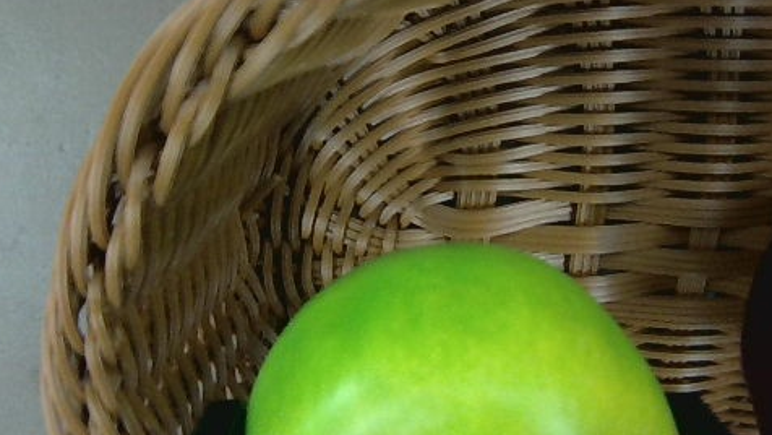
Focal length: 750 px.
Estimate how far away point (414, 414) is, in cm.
11.4
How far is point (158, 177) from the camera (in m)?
0.13
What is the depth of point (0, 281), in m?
0.22
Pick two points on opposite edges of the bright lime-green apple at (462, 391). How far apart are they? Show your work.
Actual size ≈ 7.0 cm
Endpoints: (253, 391), (662, 391)
Apparent size = 662 - 253 = 409 px
